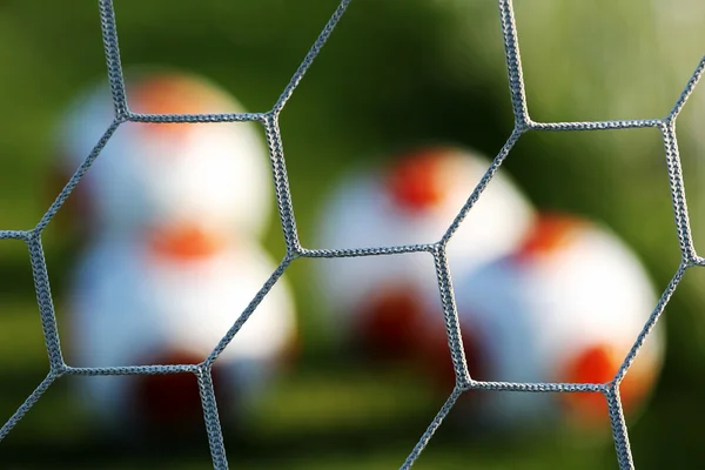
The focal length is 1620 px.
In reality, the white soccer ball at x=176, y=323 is twenty-two centimetres wide.
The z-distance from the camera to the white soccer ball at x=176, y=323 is one hundred fifty-five centimetres.
